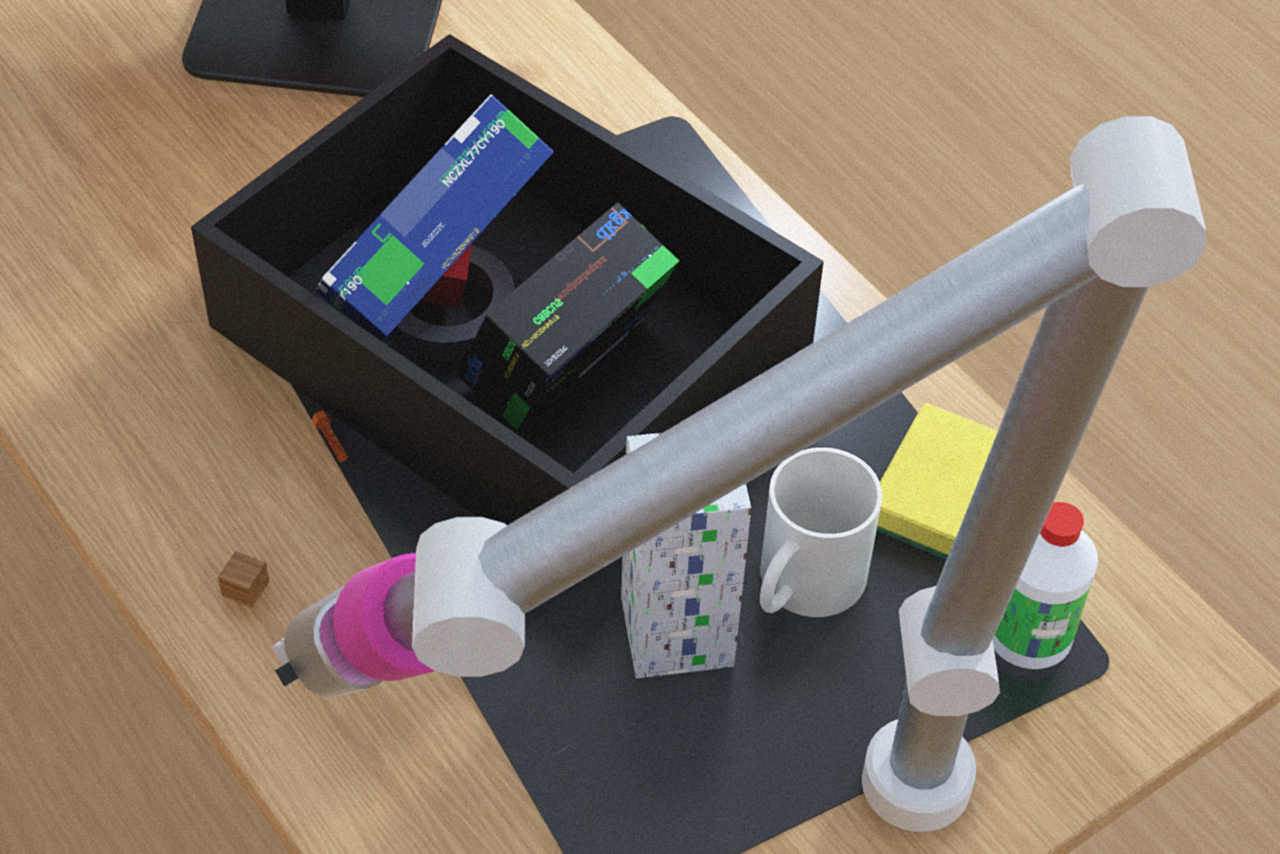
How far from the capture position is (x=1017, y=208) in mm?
3144

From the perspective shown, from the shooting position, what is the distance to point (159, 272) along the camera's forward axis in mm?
1918

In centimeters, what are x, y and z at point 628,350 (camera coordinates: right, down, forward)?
(-0.9, -6.3, 187.1)

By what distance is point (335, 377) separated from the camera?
1.780 m

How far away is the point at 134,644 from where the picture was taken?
104.91 inches

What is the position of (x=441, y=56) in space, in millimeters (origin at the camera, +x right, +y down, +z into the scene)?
(-168, -314, 1919)

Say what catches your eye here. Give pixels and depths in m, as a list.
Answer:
- cube [243,579]: 1.694 m
- bolt [324,425]: 1.806 m

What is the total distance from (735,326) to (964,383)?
23.7 centimetres

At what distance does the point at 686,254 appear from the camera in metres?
1.879

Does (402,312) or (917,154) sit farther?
(917,154)

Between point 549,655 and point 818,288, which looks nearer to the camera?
point 549,655

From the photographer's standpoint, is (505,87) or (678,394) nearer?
(678,394)

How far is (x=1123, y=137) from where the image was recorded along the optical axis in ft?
3.764

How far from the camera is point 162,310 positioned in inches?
74.47

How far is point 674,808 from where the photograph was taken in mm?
1611

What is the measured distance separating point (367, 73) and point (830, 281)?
474mm

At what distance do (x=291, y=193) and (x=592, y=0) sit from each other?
1618 millimetres

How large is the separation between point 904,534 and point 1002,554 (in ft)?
1.279
